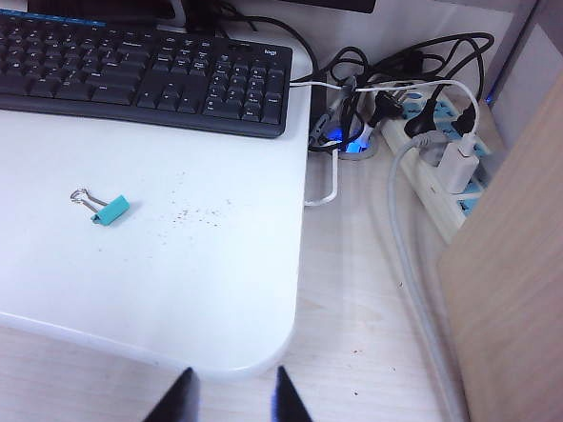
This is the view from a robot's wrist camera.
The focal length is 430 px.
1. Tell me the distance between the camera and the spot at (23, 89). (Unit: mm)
410 millimeters
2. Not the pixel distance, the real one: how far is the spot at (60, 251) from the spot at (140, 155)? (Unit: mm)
116 millimeters
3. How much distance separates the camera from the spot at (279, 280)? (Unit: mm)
322 millimeters
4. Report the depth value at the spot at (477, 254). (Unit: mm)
345 millimeters
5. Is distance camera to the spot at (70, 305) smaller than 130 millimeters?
No
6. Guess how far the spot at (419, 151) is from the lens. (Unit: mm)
475 millimeters
